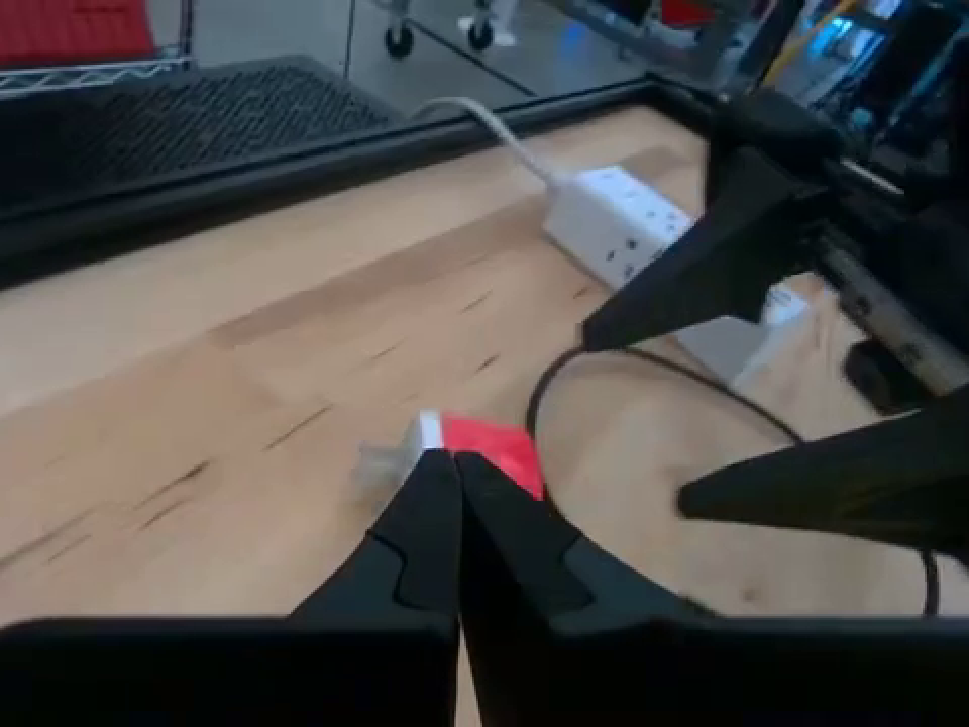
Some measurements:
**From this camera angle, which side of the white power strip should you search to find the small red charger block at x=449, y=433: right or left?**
left

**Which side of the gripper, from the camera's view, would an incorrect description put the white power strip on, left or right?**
left

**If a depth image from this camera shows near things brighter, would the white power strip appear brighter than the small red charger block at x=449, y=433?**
no

